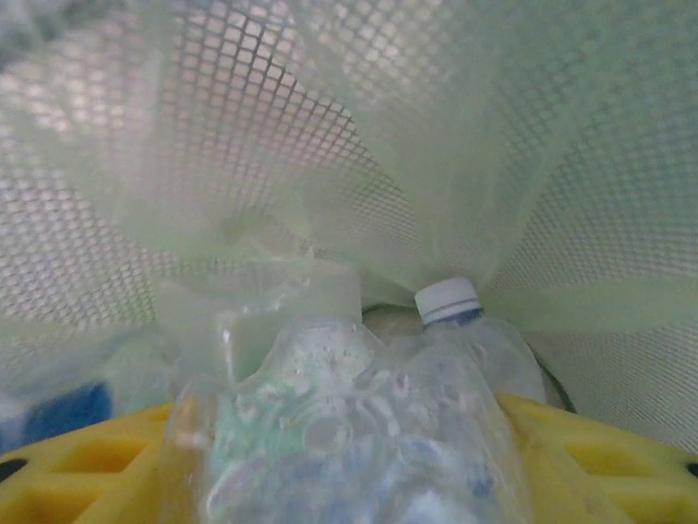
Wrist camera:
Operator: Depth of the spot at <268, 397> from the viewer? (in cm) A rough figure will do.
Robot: 7 cm.
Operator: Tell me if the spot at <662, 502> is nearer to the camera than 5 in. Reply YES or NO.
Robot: YES.
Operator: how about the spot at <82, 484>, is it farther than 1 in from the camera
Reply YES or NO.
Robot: YES.
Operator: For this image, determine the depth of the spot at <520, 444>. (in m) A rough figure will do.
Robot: 0.07 m.
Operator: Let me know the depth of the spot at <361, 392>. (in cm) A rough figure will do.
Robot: 6 cm.
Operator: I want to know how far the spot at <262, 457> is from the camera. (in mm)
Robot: 60 mm.
